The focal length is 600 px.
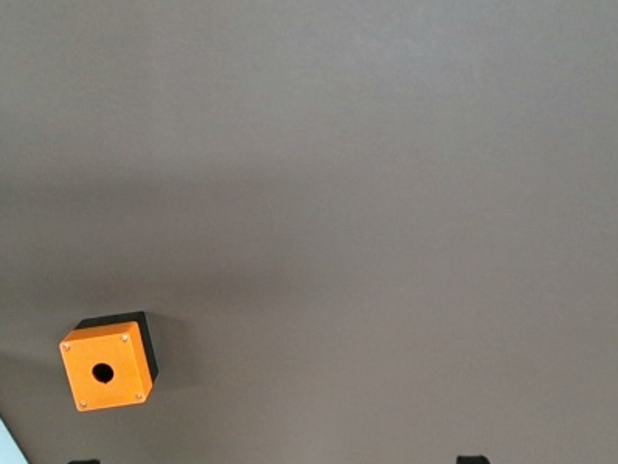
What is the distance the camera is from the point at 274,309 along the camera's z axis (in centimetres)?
65.5

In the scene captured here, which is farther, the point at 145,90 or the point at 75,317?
the point at 75,317

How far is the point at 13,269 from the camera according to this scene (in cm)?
64.1

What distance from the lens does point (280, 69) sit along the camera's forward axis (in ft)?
1.960

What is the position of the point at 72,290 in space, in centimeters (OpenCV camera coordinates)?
(-25.5, 6.4, 64.7)

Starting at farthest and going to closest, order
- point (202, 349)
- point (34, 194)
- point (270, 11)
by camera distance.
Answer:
point (202, 349), point (34, 194), point (270, 11)

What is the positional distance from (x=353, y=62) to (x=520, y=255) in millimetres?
271

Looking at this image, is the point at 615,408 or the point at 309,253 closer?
the point at 309,253

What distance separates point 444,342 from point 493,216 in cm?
15.0

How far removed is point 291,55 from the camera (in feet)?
1.951

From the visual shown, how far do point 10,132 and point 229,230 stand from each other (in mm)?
240

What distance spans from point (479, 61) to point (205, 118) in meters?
0.278

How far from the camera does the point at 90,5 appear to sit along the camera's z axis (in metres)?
0.583

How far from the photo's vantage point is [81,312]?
653 mm

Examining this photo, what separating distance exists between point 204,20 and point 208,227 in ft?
0.671

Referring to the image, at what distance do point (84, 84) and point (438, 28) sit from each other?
353mm

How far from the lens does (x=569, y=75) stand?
23.65 inches

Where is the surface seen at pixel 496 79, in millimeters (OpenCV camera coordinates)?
(187, -152, 601)

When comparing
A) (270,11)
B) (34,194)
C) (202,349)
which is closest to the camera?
(270,11)

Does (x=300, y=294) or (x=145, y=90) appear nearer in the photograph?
(x=145, y=90)

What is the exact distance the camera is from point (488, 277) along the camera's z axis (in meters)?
0.649

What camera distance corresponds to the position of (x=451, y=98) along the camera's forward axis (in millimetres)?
605

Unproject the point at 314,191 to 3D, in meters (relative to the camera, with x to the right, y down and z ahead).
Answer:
(0.006, -0.042, 0.626)
